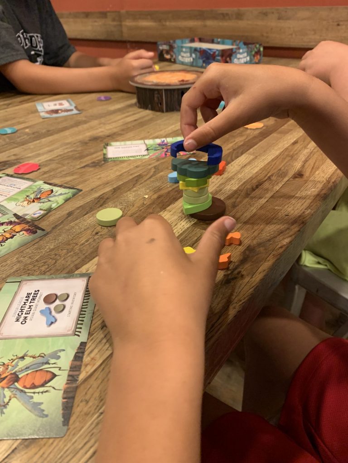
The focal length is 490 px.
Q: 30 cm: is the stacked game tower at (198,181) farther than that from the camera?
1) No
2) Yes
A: 2) Yes
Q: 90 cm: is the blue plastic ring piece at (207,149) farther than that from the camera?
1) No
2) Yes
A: 1) No
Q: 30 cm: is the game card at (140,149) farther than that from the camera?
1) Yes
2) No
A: 1) Yes
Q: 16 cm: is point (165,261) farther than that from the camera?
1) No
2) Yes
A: 2) Yes
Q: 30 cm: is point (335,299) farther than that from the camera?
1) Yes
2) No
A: 1) Yes
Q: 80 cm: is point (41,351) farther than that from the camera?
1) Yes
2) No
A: 2) No
